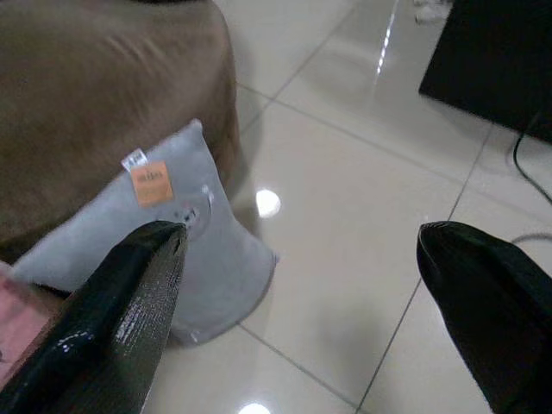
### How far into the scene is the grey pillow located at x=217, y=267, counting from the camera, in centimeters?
54.7cm

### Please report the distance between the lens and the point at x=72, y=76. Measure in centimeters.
50.9cm

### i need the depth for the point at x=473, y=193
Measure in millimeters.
850mm

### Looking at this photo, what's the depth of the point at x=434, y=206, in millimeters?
836mm

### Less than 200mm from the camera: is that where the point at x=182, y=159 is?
no

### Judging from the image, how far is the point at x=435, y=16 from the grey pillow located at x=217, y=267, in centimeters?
115.1cm

